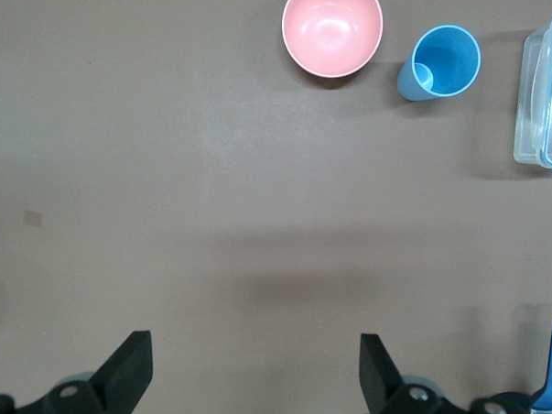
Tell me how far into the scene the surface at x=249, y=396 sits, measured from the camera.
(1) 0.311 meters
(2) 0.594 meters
(2)
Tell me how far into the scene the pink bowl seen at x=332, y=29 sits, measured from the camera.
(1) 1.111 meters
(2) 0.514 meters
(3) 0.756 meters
(2)
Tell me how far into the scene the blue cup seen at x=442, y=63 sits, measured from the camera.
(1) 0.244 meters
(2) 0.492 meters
(2)
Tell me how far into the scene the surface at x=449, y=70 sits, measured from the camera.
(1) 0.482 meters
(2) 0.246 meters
(1)
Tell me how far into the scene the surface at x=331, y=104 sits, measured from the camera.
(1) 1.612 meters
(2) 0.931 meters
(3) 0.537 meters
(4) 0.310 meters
(3)
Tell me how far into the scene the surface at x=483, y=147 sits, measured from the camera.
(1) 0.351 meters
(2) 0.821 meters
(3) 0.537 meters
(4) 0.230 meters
(3)
